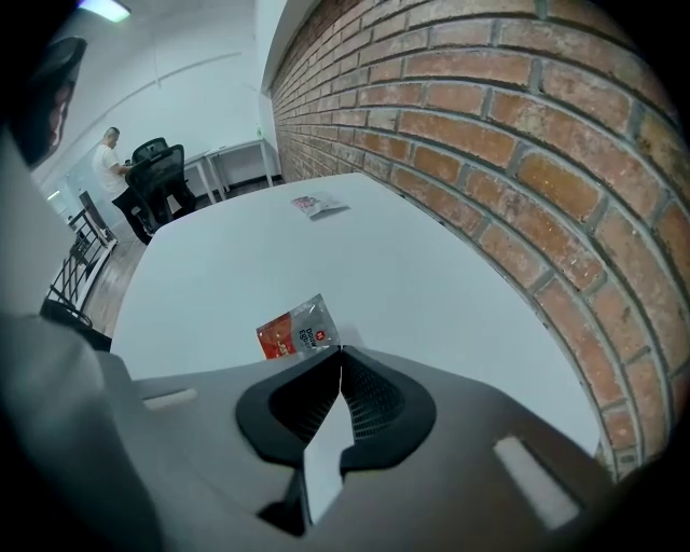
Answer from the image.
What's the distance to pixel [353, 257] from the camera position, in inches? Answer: Depth: 8.5 inches.
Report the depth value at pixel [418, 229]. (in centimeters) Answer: I'd estimate 26.3 centimeters.
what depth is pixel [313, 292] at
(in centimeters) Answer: Roughly 17.9 centimeters.
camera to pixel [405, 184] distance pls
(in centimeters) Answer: 32.4 centimeters.
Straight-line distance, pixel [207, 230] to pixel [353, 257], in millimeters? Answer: roughly 287 millimeters
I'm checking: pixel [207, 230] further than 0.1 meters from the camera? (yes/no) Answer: yes
